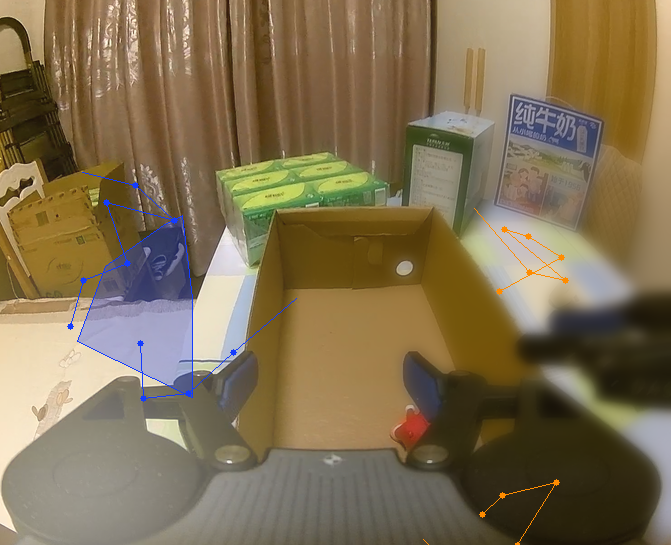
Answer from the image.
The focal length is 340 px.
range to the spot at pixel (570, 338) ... 14.5 centimeters
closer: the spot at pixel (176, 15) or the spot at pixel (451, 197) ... the spot at pixel (451, 197)
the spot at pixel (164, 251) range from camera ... 139.1 centimeters
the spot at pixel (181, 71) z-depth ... 116.5 centimeters
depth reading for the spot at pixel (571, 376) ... 34.0 centimeters
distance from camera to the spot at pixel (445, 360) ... 37.6 centimeters
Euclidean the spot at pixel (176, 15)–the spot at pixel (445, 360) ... 157.7 centimeters
